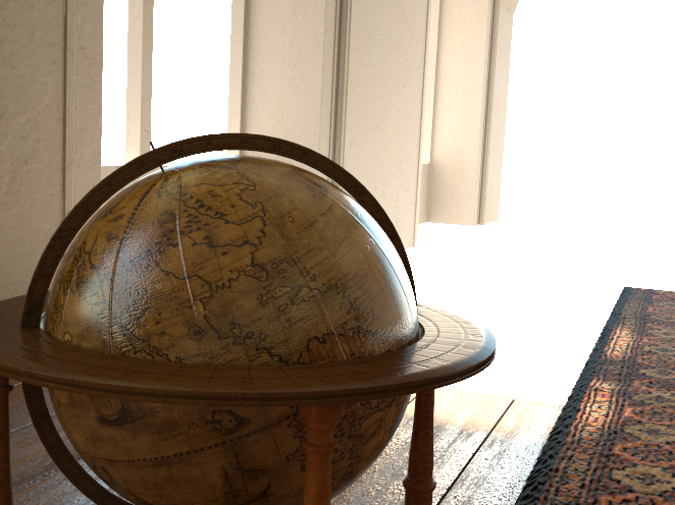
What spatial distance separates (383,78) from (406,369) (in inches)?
379

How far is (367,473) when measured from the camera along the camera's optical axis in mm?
3946

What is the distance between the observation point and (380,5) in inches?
425

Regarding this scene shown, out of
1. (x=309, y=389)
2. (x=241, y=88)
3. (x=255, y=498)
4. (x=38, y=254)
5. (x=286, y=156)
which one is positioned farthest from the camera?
(x=241, y=88)

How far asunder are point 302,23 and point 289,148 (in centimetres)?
766

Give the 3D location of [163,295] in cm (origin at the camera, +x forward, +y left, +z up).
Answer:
(183, 35, -9)

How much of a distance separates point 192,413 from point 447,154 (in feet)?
51.5

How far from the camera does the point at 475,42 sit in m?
16.8

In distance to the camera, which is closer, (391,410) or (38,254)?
(391,410)

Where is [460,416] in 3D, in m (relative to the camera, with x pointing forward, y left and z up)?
(4.85, -0.66, -0.89)

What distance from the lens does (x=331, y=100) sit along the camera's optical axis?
9.85 meters

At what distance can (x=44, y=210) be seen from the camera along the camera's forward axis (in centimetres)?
546

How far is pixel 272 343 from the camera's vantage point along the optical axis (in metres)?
1.82

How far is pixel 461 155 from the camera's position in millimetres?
17070

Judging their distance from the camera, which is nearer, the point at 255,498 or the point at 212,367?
the point at 212,367

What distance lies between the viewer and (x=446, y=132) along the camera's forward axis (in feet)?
56.2

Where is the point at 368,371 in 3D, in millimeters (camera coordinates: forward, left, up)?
(1795, -62, -236)

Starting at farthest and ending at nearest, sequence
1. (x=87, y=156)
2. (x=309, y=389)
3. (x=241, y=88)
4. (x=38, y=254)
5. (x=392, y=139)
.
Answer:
(x=392, y=139) > (x=241, y=88) > (x=87, y=156) > (x=38, y=254) > (x=309, y=389)

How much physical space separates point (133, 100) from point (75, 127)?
7.79 ft

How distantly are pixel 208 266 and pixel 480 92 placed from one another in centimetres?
1557

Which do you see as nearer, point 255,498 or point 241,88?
point 255,498

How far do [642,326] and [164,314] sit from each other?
6.49 meters

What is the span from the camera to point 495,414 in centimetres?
492
